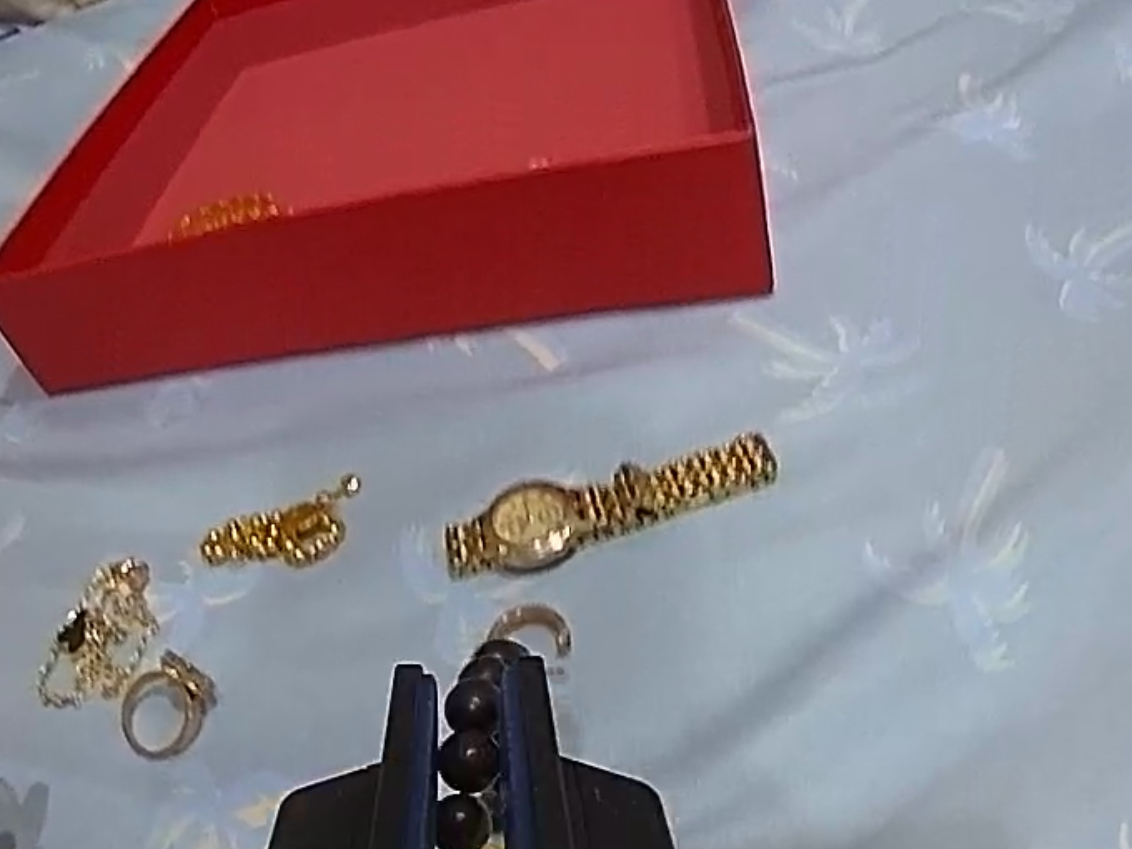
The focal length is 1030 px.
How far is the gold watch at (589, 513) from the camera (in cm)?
23.4
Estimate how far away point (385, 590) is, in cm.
23.4
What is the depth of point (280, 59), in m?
0.475
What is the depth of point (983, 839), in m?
0.152
